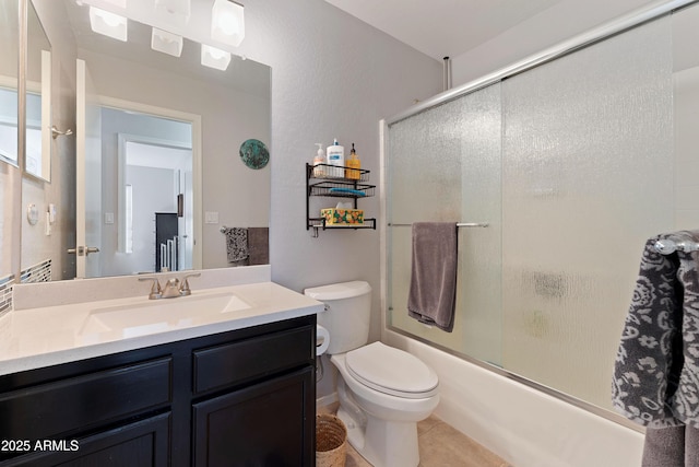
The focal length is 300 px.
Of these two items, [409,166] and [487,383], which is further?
[409,166]

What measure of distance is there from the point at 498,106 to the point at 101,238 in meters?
1.84

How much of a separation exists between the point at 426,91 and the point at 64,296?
236cm

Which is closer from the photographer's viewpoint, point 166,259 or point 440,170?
point 166,259

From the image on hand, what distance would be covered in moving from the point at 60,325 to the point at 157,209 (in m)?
0.56

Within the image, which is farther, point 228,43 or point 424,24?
point 424,24

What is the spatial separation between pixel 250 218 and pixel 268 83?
2.26ft

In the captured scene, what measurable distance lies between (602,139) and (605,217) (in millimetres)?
307

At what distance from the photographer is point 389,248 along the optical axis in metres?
2.05

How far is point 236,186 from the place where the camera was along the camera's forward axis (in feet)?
4.81

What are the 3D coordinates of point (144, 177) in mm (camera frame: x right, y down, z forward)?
(-851, -231, 1263)

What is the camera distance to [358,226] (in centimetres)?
173

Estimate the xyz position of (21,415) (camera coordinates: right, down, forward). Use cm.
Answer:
(-70, 39, 65)

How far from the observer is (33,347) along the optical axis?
2.27ft

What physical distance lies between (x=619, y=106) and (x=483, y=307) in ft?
3.38

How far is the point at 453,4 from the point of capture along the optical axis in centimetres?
177

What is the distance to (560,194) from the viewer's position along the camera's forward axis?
132cm

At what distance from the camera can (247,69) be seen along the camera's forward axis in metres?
1.49

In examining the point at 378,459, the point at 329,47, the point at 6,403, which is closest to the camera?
the point at 6,403

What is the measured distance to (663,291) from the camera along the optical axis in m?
0.56

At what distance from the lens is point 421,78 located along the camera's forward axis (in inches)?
87.7

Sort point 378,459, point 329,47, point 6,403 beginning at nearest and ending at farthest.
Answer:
1. point 6,403
2. point 378,459
3. point 329,47

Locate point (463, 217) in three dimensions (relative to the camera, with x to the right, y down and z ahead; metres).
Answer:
(0.62, -0.09, 1.64)
